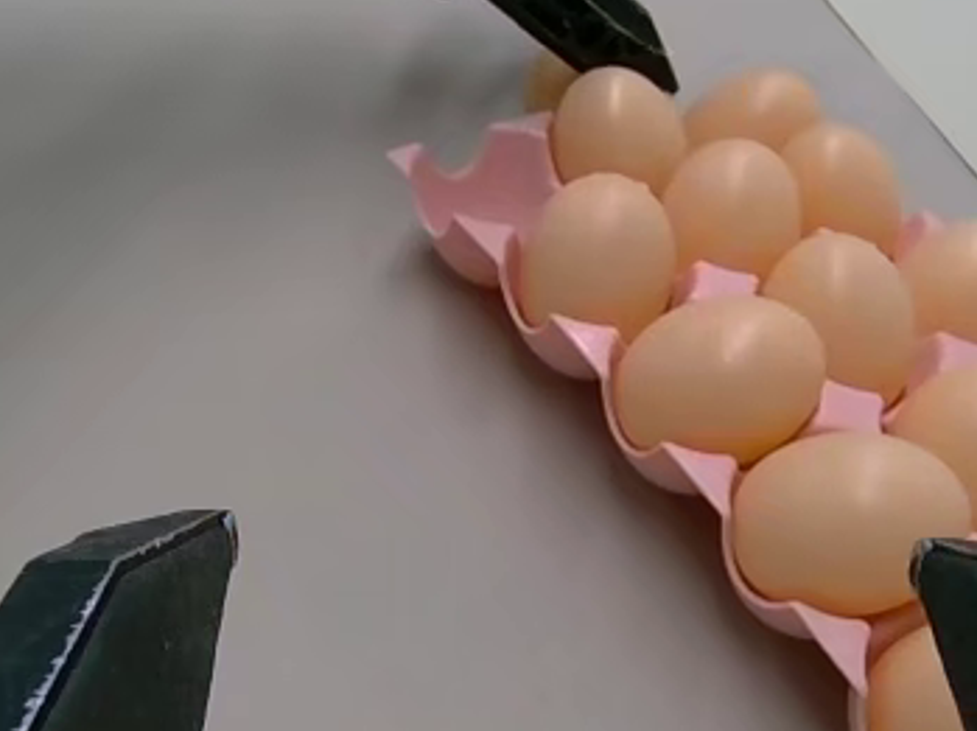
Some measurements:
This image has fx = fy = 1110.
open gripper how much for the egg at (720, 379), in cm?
4.8 centimeters
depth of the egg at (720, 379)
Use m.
0.259 meters
